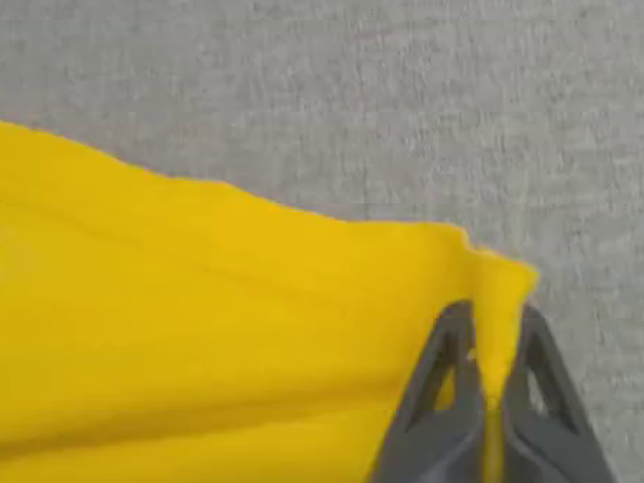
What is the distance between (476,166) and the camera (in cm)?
13.6

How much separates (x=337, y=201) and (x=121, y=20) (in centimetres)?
7.1

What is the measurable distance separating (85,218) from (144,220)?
0.043 feet

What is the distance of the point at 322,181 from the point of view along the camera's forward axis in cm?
14.4

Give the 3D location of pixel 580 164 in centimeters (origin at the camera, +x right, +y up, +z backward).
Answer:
(5.0, 1.5, -13.1)

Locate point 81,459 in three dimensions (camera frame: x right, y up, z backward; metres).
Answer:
(-0.041, -0.039, -0.133)

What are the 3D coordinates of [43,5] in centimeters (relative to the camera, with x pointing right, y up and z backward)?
(-6.4, 5.5, -18.2)

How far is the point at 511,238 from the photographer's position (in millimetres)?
130

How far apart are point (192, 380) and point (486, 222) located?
0.060 meters

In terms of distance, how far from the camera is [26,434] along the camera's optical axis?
134mm

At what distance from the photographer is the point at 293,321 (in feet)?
0.421

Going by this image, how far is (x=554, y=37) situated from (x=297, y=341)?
80mm

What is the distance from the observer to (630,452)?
4.42 inches

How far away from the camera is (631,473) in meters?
0.111

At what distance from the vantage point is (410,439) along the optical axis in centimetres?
7.7

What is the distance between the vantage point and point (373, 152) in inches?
5.64

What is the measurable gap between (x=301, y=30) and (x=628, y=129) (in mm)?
73

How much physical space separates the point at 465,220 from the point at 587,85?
3.8 cm
